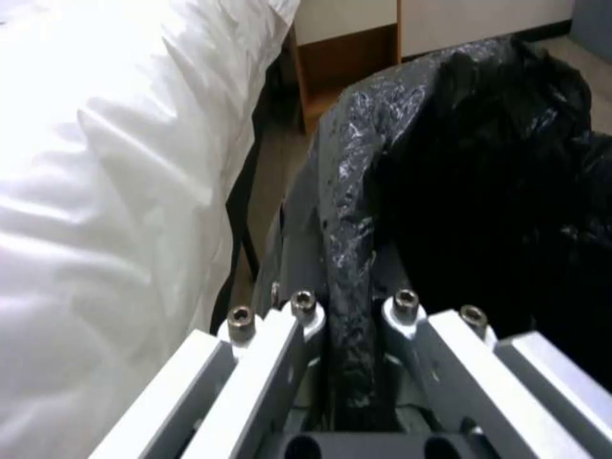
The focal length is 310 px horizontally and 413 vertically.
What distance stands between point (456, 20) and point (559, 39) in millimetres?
484

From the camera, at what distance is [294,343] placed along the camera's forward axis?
0.080 metres

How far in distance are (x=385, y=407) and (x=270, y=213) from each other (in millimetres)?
973

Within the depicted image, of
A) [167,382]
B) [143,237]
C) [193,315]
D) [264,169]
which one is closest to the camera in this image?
[167,382]

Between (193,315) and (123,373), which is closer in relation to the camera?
(123,373)

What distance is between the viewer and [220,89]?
464 millimetres

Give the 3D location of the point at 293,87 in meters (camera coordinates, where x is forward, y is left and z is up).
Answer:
(1.625, 0.054, 0.549)

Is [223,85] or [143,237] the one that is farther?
[223,85]

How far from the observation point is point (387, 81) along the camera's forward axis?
123 millimetres

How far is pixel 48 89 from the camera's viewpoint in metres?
0.237

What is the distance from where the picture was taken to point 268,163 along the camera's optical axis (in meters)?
1.254

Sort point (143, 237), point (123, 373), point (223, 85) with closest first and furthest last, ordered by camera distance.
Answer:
1. point (123, 373)
2. point (143, 237)
3. point (223, 85)

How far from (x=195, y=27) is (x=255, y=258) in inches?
19.19

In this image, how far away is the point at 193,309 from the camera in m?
0.334

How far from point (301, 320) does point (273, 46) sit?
92.1cm

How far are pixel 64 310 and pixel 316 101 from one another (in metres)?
1.269

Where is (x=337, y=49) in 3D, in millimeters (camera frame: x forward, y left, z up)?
(1452, -157, 623)

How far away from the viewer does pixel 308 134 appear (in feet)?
4.368

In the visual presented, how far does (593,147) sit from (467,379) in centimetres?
19.8

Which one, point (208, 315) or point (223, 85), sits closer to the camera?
point (208, 315)

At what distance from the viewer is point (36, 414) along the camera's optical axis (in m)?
0.169

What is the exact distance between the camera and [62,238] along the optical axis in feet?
0.654

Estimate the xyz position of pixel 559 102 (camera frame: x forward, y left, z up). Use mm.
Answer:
(174, -144, 53)
